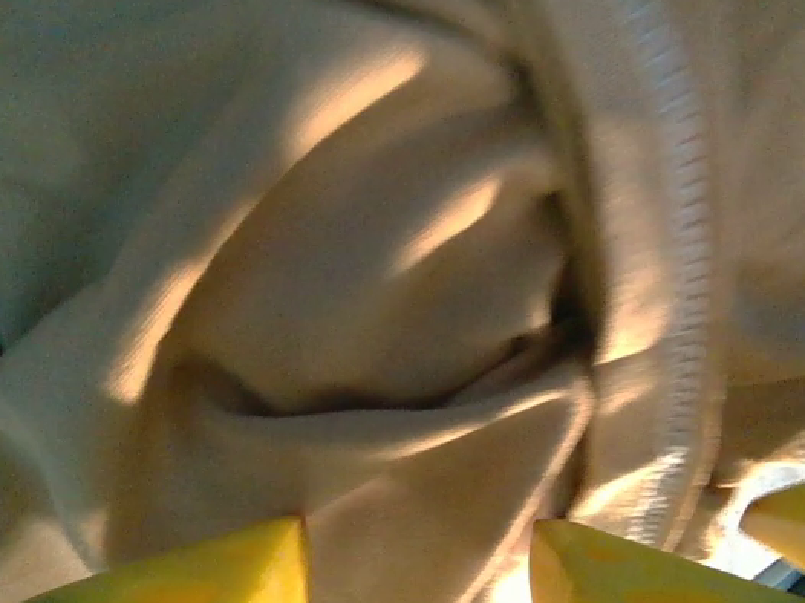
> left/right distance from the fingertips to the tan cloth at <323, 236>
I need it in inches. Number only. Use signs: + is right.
-0.5
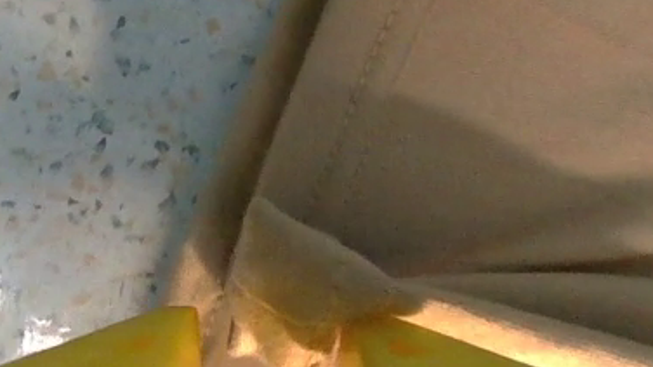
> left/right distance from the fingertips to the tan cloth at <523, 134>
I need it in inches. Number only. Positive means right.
+1.8
